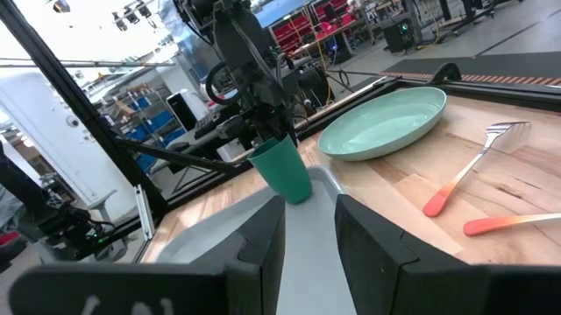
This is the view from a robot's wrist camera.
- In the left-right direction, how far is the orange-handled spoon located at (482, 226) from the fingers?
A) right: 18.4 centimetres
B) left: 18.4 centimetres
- A
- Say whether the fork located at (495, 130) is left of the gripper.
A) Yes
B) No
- B
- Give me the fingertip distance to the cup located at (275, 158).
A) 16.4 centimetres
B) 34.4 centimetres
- B
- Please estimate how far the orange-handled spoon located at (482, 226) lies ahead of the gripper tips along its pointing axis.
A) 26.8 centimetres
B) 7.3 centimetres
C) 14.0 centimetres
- C
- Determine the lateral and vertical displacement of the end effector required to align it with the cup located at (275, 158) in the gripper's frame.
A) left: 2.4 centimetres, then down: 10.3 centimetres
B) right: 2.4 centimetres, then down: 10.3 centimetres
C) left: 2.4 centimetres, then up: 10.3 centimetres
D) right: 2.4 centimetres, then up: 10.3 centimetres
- A
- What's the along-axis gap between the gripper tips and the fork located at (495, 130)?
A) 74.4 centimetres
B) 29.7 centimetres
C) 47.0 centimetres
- B
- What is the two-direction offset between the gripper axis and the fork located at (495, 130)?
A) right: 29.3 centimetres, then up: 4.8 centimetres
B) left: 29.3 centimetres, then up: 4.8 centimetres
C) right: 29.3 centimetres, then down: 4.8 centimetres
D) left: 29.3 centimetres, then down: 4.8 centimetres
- C
